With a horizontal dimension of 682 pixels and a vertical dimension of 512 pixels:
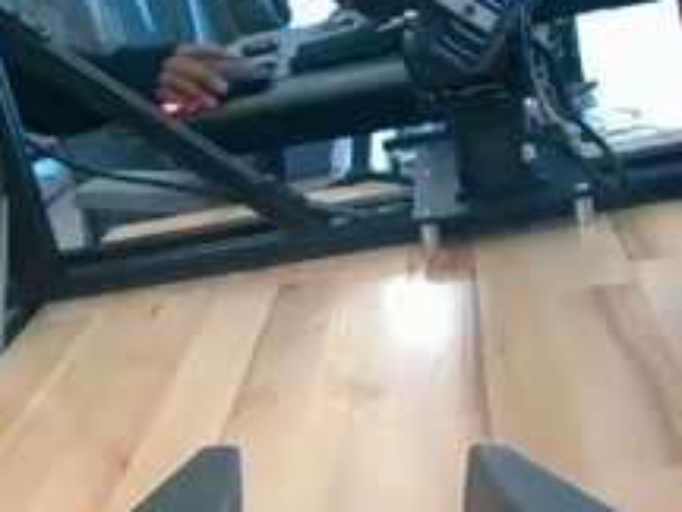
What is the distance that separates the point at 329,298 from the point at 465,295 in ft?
0.310

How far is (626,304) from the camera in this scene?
23.07 inches

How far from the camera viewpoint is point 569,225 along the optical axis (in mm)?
723

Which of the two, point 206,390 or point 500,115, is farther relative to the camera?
point 500,115

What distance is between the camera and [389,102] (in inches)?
42.55

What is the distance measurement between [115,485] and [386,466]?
13.8cm

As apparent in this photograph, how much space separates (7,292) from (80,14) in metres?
1.003

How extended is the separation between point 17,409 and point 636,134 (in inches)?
19.51

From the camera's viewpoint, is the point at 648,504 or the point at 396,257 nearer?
the point at 648,504

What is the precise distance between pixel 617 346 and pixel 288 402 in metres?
0.174

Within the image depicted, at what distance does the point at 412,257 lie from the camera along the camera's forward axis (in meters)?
0.726

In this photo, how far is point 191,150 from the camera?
2.485 ft

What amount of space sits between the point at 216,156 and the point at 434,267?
183 mm

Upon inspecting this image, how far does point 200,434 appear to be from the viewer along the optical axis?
1.765 feet

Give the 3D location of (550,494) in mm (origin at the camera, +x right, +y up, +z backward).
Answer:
(19, -22, -95)

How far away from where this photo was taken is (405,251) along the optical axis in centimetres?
74.3

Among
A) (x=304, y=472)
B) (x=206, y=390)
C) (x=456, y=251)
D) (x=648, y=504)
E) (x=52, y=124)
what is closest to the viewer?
(x=648, y=504)

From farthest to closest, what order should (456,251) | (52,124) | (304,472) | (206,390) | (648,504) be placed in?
(52,124) → (456,251) → (206,390) → (304,472) → (648,504)

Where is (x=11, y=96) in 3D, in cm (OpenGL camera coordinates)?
(-24.9, 11.9, -76.2)

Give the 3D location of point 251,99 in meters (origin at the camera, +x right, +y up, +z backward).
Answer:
(-0.099, 0.167, -1.111)

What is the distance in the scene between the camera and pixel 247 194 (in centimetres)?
76.4

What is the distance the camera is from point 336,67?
115.7cm

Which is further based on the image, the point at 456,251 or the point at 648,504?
the point at 456,251
